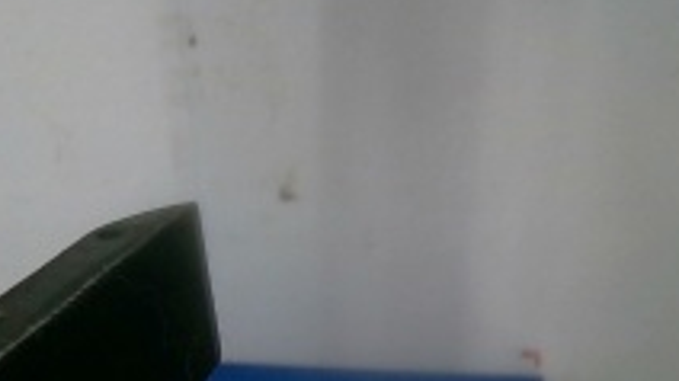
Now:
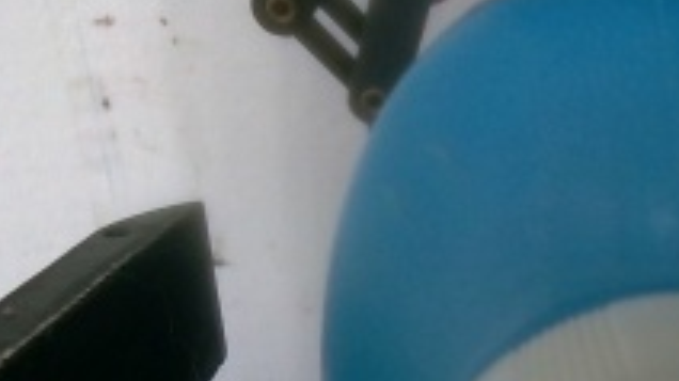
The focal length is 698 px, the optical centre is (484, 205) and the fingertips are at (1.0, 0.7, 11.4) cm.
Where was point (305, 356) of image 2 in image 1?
[372, 290]
